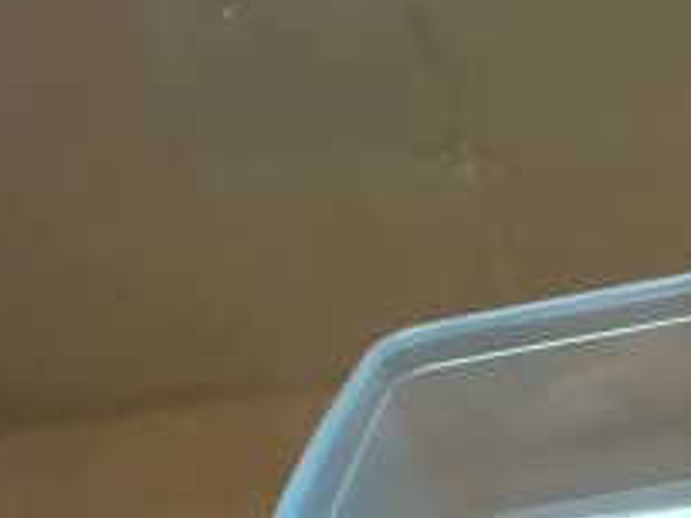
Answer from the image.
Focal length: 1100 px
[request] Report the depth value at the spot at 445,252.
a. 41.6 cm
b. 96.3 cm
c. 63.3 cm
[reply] c
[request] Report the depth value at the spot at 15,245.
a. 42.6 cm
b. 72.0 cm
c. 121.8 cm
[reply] b
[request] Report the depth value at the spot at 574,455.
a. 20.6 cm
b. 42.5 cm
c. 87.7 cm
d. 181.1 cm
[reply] b
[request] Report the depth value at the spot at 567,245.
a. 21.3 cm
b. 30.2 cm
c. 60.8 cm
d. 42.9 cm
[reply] c
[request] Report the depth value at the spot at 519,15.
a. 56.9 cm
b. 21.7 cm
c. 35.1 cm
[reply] a
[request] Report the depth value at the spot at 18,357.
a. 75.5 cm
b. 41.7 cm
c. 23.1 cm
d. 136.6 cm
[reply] a
